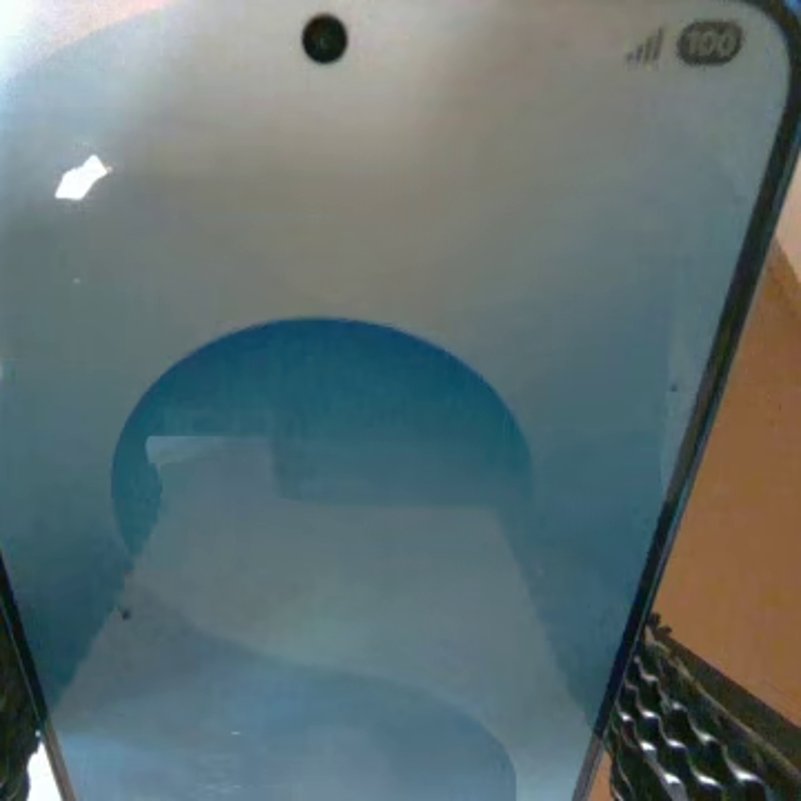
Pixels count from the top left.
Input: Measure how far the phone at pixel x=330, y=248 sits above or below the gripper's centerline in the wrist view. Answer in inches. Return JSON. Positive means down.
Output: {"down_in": -2.2}
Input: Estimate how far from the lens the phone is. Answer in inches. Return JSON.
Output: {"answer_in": 2.4}
